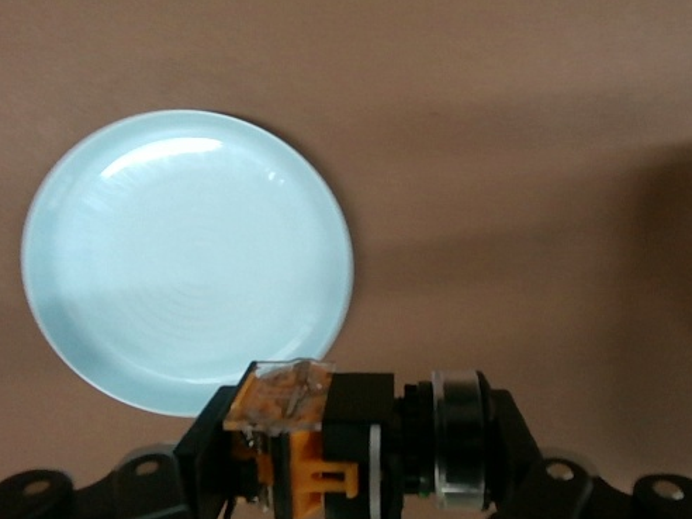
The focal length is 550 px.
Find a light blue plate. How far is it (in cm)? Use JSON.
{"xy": [189, 255], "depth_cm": 32.9}
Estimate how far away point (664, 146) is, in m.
0.367
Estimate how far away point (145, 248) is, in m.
0.325
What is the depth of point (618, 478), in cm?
41.0
